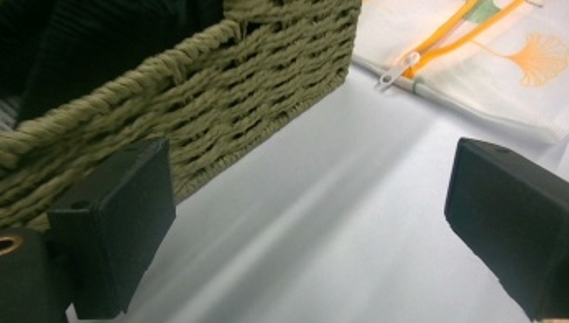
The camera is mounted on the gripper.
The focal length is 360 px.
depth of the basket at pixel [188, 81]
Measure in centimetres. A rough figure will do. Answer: 13 centimetres
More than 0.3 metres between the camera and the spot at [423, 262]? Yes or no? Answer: no
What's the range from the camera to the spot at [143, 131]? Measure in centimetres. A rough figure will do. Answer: 13 centimetres
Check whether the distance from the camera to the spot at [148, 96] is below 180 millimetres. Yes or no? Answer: yes
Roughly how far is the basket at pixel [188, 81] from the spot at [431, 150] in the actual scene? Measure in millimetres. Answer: 127 millimetres
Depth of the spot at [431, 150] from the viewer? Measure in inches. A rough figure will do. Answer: 7 inches
